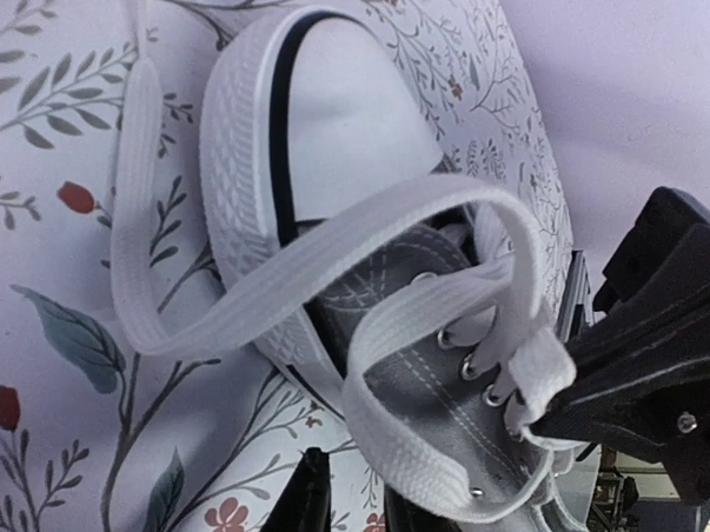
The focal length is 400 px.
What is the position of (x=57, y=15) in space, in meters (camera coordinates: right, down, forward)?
(-0.075, -0.063, 0.068)

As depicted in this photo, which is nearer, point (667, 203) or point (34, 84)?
point (34, 84)

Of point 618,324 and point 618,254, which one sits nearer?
point 618,324

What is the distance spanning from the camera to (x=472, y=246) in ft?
0.34

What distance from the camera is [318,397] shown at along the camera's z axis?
111 mm

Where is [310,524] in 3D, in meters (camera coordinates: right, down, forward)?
(-0.008, 0.048, 0.064)

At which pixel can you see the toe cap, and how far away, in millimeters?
(350, 100), 89 millimeters

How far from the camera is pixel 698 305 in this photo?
7.2 centimetres

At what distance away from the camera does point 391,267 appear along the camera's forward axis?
0.09 metres

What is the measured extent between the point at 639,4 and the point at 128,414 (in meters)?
0.58

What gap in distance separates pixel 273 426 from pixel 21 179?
9.4 cm

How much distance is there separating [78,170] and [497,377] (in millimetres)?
117

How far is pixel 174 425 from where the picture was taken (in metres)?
0.09

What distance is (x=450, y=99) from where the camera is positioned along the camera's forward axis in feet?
0.75

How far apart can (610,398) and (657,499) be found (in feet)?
12.35

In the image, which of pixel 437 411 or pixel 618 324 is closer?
pixel 618 324

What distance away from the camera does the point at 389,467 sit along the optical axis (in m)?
0.07

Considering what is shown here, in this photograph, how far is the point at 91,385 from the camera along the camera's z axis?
0.07m
